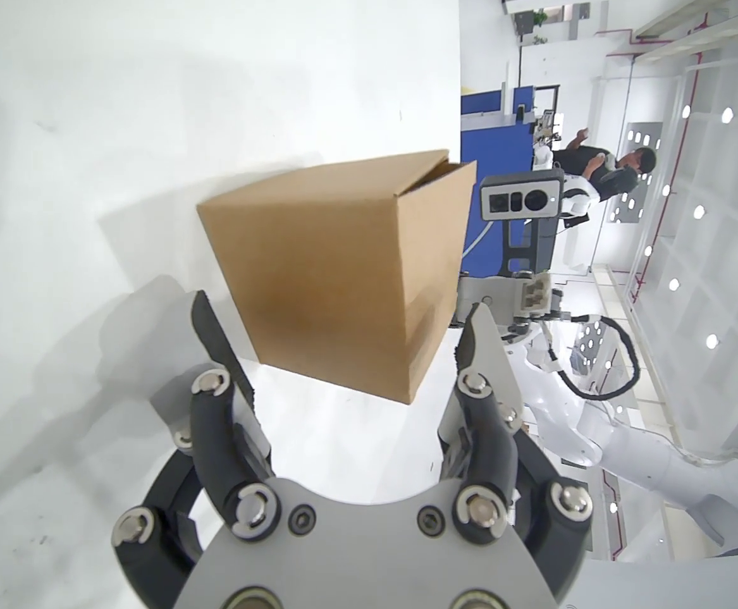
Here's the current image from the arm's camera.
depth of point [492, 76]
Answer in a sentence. The z-distance from the camera to point [492, 76] is 431.6 cm.
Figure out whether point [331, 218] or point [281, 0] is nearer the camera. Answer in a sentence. Of point [331, 218] and point [281, 0], the one nearer the lens is point [331, 218].
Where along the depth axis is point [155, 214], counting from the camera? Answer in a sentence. From the viewpoint of this photo, point [155, 214] is 10.0 cm away.
